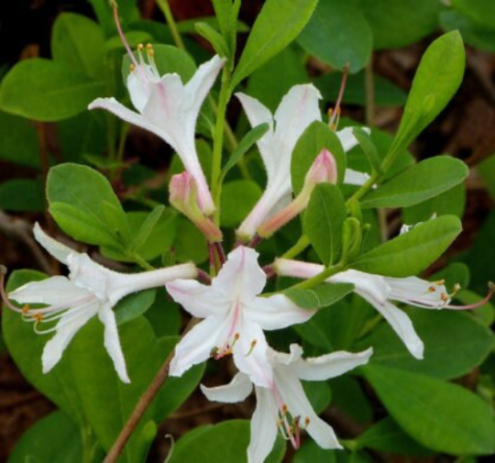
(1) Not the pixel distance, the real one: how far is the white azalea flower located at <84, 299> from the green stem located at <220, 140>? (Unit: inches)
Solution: 1.9 inches.
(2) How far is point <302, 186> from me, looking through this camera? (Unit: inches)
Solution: 14.2 inches.
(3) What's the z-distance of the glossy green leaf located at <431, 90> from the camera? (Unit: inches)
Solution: 14.2 inches.
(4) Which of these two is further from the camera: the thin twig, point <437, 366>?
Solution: Point <437, 366>.
